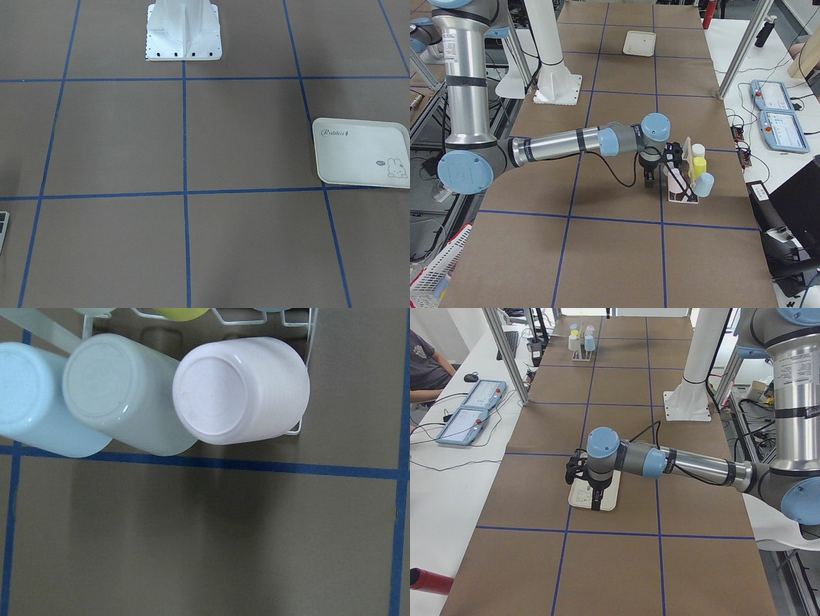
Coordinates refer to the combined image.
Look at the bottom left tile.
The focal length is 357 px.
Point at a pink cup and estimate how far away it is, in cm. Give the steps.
Pixel: (239, 390)
Edge pixels: (234, 340), (247, 442)
Size in the image = √((247 - 234)² + (442 - 340)²) = 103 px
Actual size ≈ 5.9 cm
Distance from the camera = focal length · actual size / size in the image = 357 · 5.9 / 103 = 20.4 cm
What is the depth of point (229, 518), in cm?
35.8
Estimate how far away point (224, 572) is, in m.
0.357
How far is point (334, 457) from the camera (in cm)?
35.0
